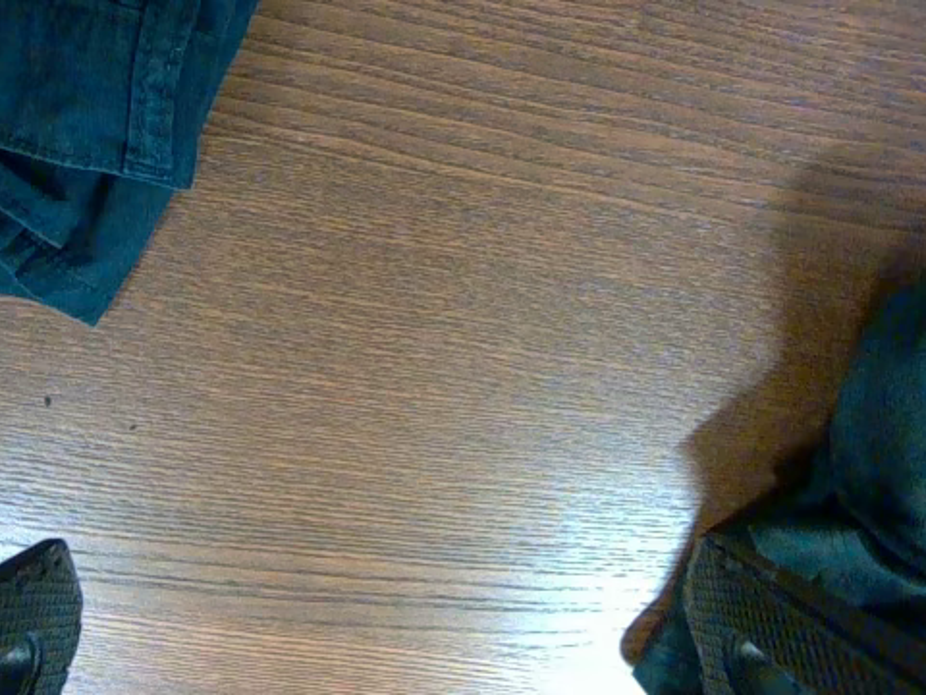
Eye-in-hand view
side offset from the fingertips to the dark cloth located at (884, 531): right 17.0 centimeters
remaining stroke from the jaw tips to the dark cloth located at (884, 531): 9.2 centimeters
